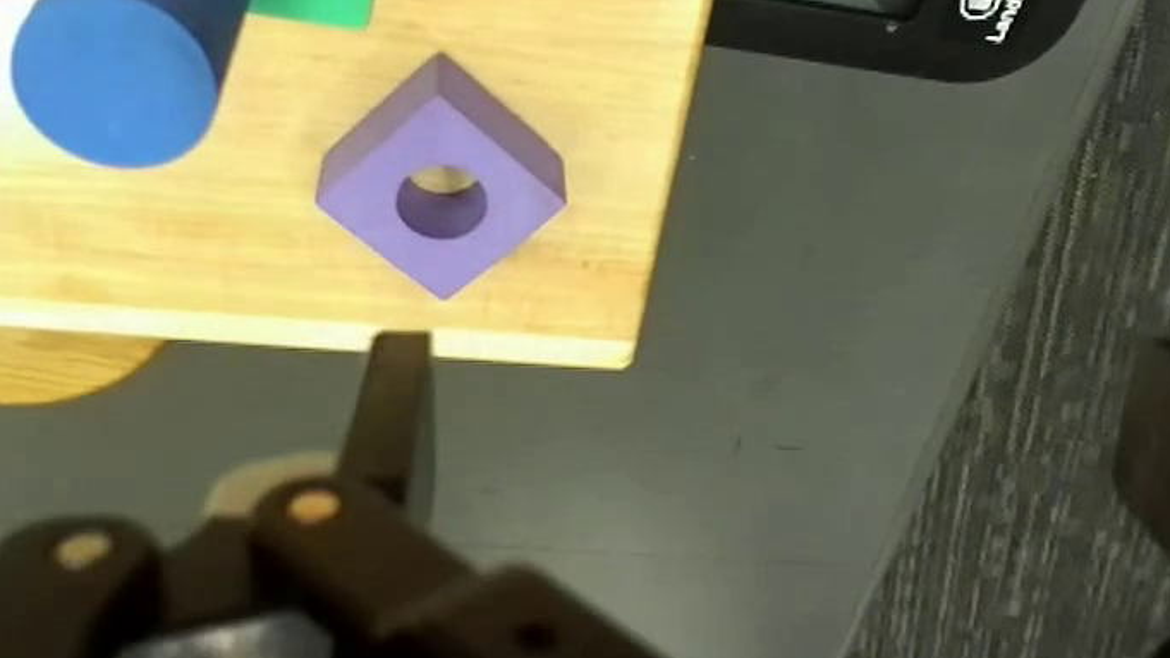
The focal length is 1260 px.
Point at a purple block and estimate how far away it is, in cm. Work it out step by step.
Position in the image: (445, 232)
Opposite edges: (371, 112), (510, 252)
Size in pixels = sqrt((510 - 371)^2 + (252 - 112)^2) = 197 px
True size ≈ 8.2 cm
Depth = focal length * true size / size in pixels = 1260 * 8.2 / 197 = 52.4 cm
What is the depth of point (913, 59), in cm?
106.4
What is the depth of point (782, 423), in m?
1.916
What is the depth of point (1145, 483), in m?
0.154
